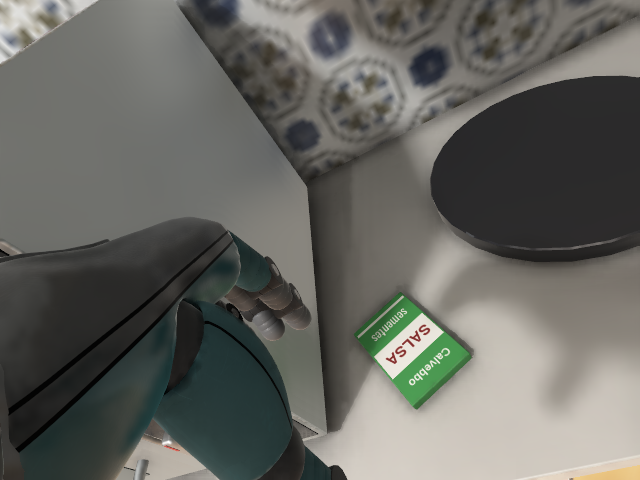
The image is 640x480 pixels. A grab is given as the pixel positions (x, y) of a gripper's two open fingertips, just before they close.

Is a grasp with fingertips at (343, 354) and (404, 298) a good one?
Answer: No

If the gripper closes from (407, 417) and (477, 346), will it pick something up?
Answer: No

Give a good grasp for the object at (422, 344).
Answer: [[375, 376], [441, 315]]

